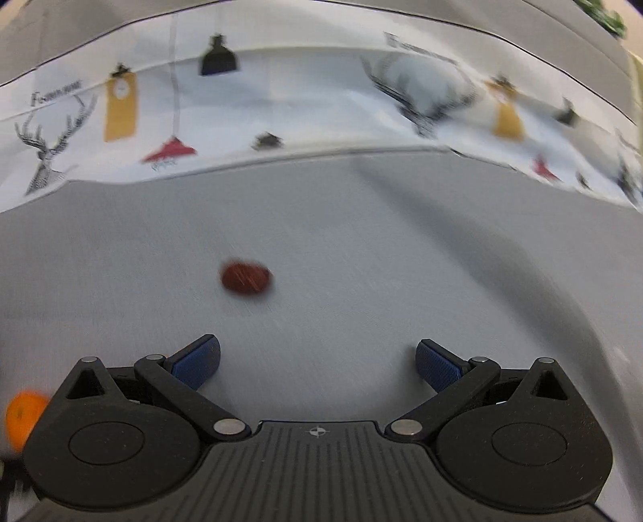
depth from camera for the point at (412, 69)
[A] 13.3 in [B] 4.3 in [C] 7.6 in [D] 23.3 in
A
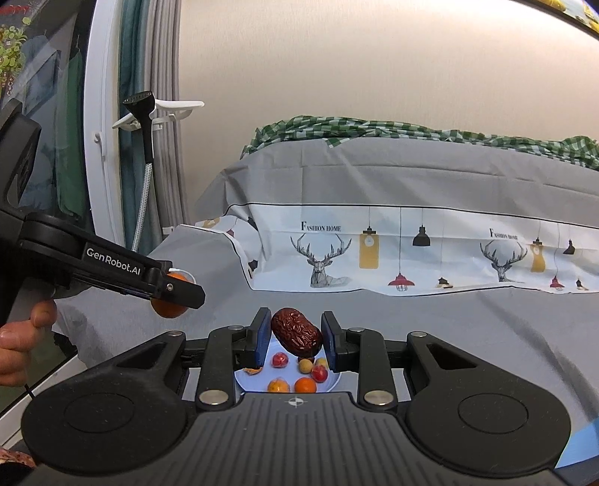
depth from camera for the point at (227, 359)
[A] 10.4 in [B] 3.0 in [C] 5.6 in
B
